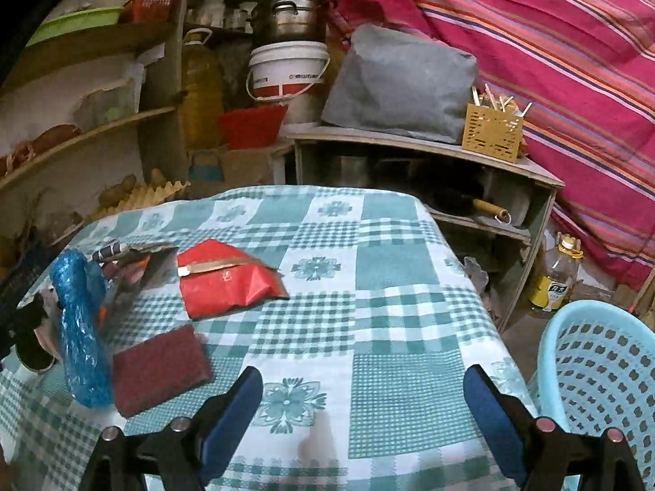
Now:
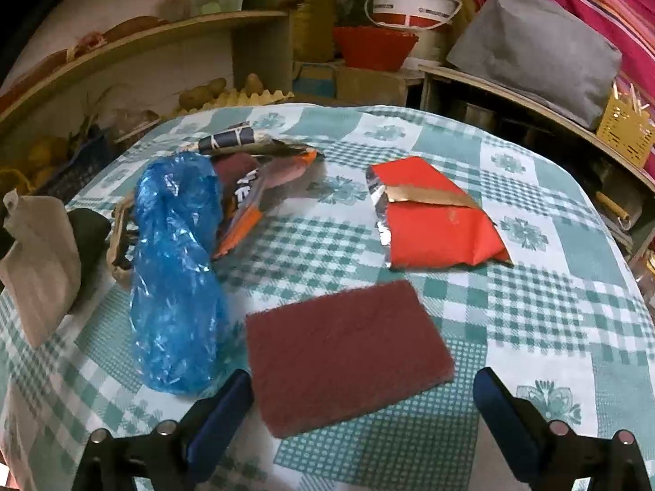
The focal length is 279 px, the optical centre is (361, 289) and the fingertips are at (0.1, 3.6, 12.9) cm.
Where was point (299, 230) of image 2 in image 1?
[152, 305]
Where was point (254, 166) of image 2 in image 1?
[117, 271]
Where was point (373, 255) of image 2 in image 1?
[186, 313]
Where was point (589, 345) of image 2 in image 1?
[354, 345]
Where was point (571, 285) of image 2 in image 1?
[352, 299]
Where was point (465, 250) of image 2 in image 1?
[237, 296]
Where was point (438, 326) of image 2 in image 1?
[211, 350]
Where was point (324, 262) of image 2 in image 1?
[159, 322]
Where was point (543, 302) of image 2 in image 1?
[309, 320]
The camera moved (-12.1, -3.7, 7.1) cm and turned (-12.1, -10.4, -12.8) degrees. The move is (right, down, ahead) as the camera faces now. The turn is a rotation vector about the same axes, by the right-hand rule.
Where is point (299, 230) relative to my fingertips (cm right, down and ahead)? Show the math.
Match in image 1: (152, 305)
Lens distortion: too large to triangulate
Estimated depth ~ 18.0 cm
Right of the camera = (x - centre x) * depth / focal length = (299 - 361) * 18.0 / 279 = -4.0 cm
Down from the camera = (y - centre y) * depth / focal length = (230 - 289) * 18.0 / 279 = -3.8 cm
From the fingertips = (right, down, depth) - fingertips = (-4.0, -3.8, 18.0) - (0.1, 3.6, 12.9) = (-4.1, -7.4, 5.1) cm
Between the fingers? no
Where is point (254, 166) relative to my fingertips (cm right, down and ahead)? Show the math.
Match in image 1: (117, 271)
Lens distortion: too large to triangulate
Estimated depth ~ 16.2 cm
Right of the camera ~ -7.1 cm
Down from the camera ~ -8.1 cm
From the fingertips = (right, down, depth) - fingertips = (-7.1, -8.1, 16.2) - (0.1, 3.6, 12.9) = (-7.2, -11.7, 3.3) cm
Between the fingers? no
